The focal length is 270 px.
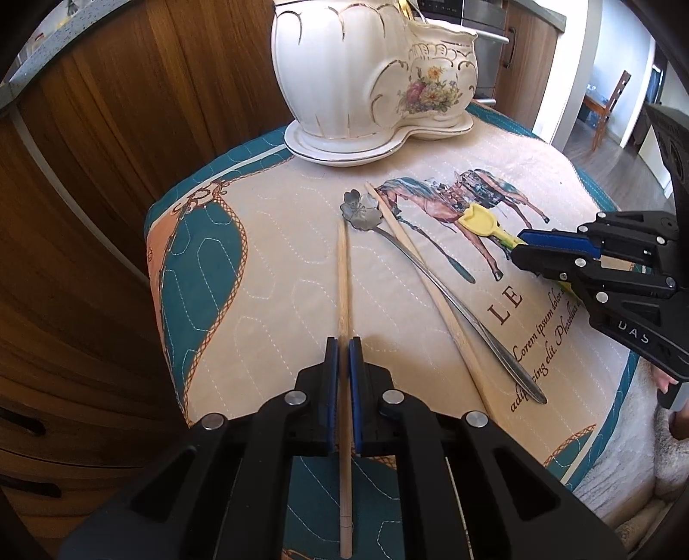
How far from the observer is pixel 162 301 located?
148 millimetres

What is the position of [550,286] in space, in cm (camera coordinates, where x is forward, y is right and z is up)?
(13.6, 13.9, -0.2)

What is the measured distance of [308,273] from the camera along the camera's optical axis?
15.1 centimetres

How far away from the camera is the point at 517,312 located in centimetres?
13.0

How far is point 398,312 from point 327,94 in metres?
0.135

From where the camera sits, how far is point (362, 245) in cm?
15.9

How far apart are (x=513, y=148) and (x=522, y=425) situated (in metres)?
0.261

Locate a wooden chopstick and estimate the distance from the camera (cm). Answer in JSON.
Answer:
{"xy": [343, 276], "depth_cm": 14.9}

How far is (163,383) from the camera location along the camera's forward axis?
38.9 centimetres

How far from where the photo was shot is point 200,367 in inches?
4.86

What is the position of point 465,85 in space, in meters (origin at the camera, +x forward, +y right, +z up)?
(0.150, 0.098, 0.156)

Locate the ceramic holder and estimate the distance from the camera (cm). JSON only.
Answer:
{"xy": [366, 73], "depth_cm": 11.7}

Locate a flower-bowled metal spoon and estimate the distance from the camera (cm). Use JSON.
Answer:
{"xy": [431, 276], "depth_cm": 14.6}

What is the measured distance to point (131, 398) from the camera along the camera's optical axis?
279 mm

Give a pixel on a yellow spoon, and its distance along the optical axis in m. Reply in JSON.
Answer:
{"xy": [482, 222], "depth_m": 0.159}

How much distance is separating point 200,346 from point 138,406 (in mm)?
319

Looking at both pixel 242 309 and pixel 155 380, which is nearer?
pixel 242 309

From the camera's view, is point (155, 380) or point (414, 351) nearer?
point (414, 351)

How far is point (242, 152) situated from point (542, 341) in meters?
0.279

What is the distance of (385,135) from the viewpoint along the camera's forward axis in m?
0.175

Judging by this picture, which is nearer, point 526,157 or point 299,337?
point 299,337
